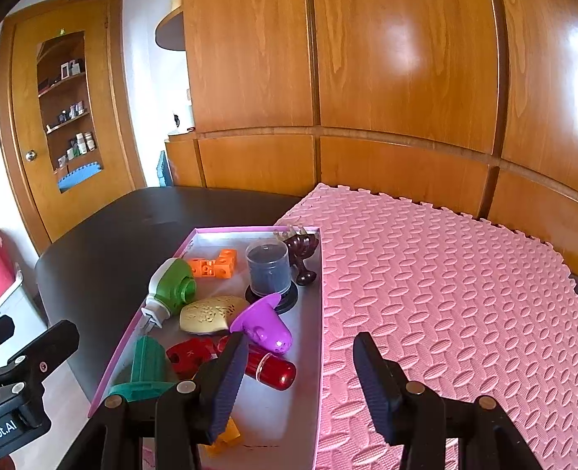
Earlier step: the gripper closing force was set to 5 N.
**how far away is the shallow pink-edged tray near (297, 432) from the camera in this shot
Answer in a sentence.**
The camera depth at the shallow pink-edged tray near (297, 432) is 5.9 in.

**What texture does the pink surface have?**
Small raised dashes

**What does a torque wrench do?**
It tightens a fastener to a chosen torque.

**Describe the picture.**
Black gripper fingers hover near a pink-edged tray of colorful objects on a textured pink surface, with wooden cabinets behind.

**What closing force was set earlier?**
The closing force was set to 5 N.

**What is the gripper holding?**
Nothing

